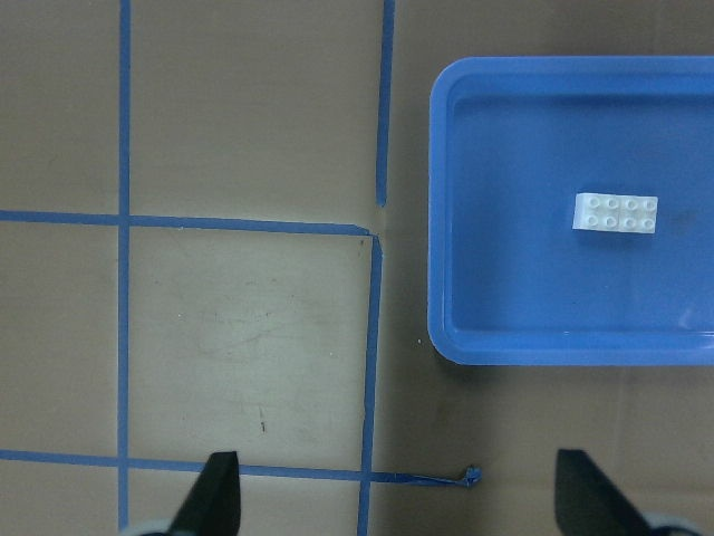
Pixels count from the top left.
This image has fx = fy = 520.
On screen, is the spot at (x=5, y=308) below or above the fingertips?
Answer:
above
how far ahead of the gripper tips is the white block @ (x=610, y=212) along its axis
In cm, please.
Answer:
30.6 cm
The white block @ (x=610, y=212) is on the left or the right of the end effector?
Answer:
right
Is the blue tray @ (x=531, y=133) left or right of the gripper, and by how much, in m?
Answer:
0.140 m to the right
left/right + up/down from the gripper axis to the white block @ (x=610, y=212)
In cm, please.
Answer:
20.5 cm to the right; 7.4 cm up
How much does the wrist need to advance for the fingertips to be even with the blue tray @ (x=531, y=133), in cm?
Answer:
32.8 cm
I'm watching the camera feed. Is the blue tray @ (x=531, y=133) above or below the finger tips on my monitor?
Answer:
above
